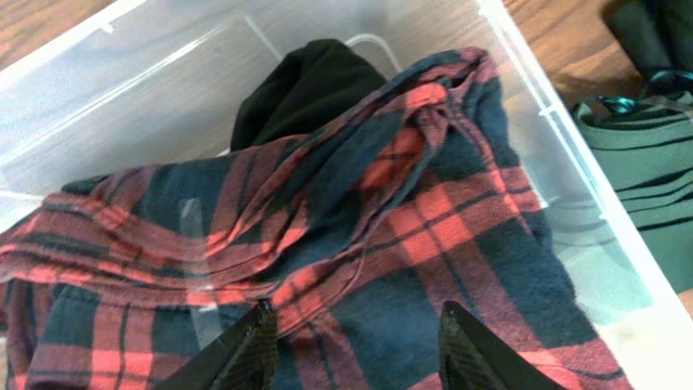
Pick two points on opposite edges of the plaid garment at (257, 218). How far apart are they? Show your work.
Physical span ~ 25.8 cm
Endpoints: (24, 218), (543, 218)
Span in the image = 543 - 24 = 519 px
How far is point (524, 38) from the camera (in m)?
0.276
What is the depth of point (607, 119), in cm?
21.9
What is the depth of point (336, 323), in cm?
16.1
